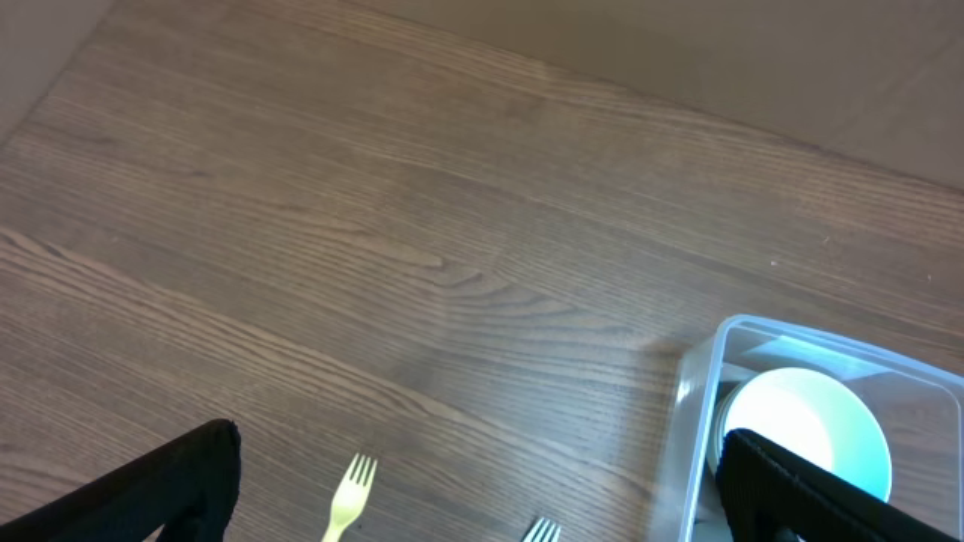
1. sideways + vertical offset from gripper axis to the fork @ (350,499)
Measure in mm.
Left by 109 mm and down by 268 mm
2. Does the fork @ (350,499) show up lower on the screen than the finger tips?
Yes
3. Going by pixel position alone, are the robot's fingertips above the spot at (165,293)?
No
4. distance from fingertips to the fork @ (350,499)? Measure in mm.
353 mm
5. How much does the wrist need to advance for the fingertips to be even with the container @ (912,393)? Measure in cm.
21.6 cm
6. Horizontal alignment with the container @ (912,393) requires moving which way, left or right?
Right
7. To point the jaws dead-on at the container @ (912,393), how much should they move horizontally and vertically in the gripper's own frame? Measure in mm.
Right by 320 mm and down by 169 mm
